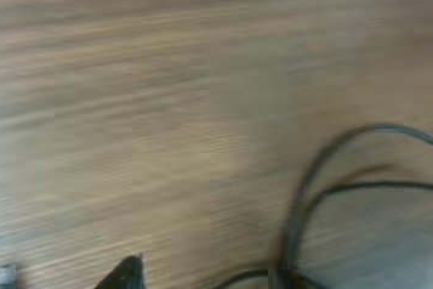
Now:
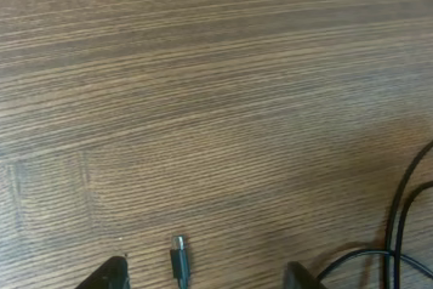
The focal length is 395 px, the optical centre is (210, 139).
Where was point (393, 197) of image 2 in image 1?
[290, 208]
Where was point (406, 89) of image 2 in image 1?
[309, 79]
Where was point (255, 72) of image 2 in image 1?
[116, 60]
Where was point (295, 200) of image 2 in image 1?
[165, 216]
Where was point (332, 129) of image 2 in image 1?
[215, 128]
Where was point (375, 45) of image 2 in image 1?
[271, 28]
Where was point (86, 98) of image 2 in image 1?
out of view
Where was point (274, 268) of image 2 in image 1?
out of view
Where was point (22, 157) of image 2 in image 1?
out of view
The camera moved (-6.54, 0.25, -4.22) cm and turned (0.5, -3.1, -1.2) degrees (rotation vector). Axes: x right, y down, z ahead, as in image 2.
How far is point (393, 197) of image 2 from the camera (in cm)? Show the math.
Match in image 1: (290, 208)
Lens distortion: small
With the camera's turn undone = (290, 208) rotated by (-0.5, 3.1, 1.2) degrees = (311, 214)
Disparity in x = 311 - 393 = -82 px
Pixels from centre = 311 - 210 = 101 px
Depth = (focal length * move right - pixels from centre * move ahead) / disparity = (395 * (-6.54) - 101 * (-4.22)) / (-82) = (-2583.3 - (-426.22)) / (-82) = -2157.08 / (-82) = 26.3 cm
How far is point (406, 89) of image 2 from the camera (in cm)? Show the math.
Match in image 1: (309, 79)
Lens distortion: small
With the camera's turn undone = (309, 79) rotated by (-0.5, 3.1, 1.2) degrees = (333, 84)
Disparity in x = 333 - 406 = -73 px
Pixels from centre = 333 - 210 = 123 px
Depth = (focal length * move right - pixels from centre * move ahead) / disparity = (395 * (-6.54) - 123 * (-4.22)) / (-73) = (-2583.3 - (-519.06)) / (-73) = -2064.24 / (-73) = 28.3 cm
